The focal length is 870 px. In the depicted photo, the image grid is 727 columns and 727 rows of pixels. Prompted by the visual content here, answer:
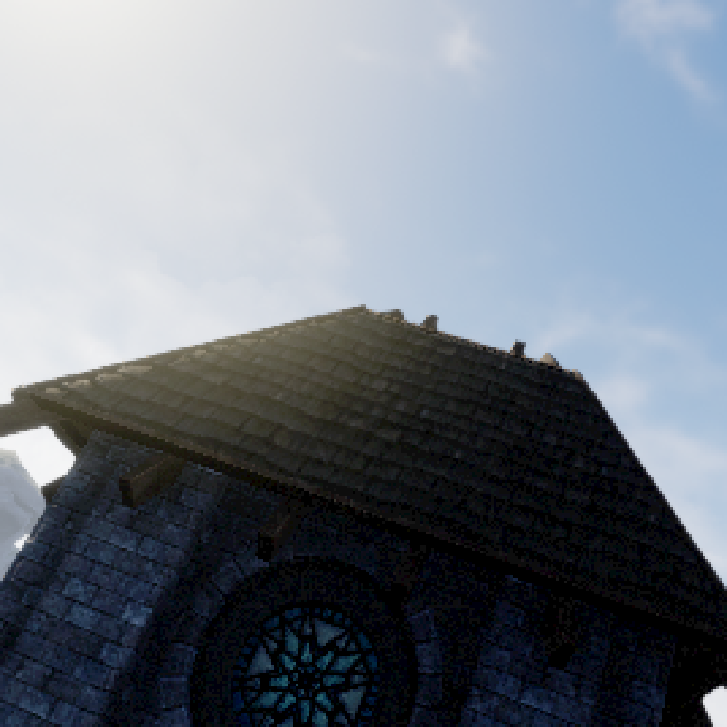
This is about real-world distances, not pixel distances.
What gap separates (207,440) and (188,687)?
220 cm

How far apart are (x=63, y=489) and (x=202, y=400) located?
1.57 meters

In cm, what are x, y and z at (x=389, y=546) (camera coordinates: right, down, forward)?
(27, 175, 825)

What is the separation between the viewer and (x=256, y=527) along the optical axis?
8457 millimetres

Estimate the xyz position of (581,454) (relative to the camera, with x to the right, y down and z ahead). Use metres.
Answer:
(2.33, 0.99, 9.12)

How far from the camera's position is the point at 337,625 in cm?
822

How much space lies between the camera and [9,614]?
26.7ft

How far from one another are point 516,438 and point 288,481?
2.62m

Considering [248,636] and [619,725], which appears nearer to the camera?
[619,725]

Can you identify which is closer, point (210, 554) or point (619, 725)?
point (619, 725)

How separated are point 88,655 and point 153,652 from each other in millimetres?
565

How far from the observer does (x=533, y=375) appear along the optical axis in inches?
411

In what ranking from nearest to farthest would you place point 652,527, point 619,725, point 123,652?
point 619,725
point 123,652
point 652,527

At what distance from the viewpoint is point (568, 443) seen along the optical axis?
363 inches

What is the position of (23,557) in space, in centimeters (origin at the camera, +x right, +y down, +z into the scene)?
(-317, 184, 840)

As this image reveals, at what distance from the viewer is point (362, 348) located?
34.3 ft

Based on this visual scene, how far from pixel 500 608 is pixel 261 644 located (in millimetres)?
2266

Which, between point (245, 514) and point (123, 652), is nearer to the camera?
point (123, 652)

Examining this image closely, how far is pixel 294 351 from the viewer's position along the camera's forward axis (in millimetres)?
10178

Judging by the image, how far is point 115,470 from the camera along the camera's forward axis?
8.57m

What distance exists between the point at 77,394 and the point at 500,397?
4.55 m

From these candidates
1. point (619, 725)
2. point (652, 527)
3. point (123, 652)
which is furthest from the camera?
point (652, 527)

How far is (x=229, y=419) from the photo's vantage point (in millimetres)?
8750
